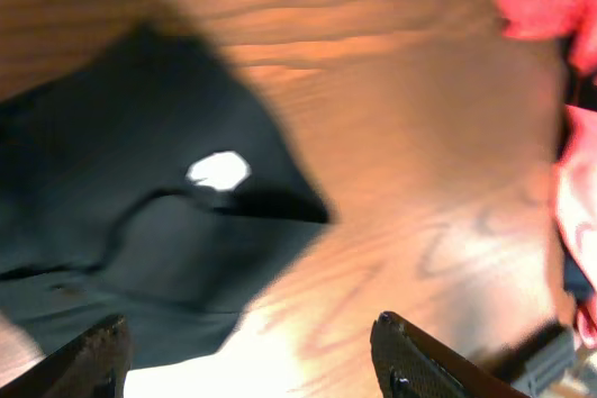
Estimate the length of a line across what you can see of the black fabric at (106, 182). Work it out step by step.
Physical span ≈ 21.4 cm
Opposite edges: (47, 85), (209, 353)
Span in the image = √((209 - 47)² + (353 - 85)²) = 313 px
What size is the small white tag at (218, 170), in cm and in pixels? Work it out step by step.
Physical span ≈ 4.6 cm
Opposite edges: (188, 170), (250, 170)
Span in the image = 250 - 188 = 62 px
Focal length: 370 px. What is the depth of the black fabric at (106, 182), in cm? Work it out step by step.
Depth = focal length · physical span / span in the image = 370 · 21.4 / 313 = 25.3 cm
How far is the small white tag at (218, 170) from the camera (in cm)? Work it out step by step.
Depth = focal length · physical span / span in the image = 370 · 4.6 / 62 = 27.5 cm
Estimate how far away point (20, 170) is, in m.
0.209
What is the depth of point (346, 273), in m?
0.327
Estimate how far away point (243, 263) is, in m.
0.270
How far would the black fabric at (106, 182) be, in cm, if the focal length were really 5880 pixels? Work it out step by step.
Depth = focal length · physical span / span in the image = 5880 · 21.4 / 313 = 402.0 cm
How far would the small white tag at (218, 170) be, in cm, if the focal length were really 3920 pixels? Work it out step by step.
Depth = focal length · physical span / span in the image = 3920 · 4.6 / 62 = 290.8 cm
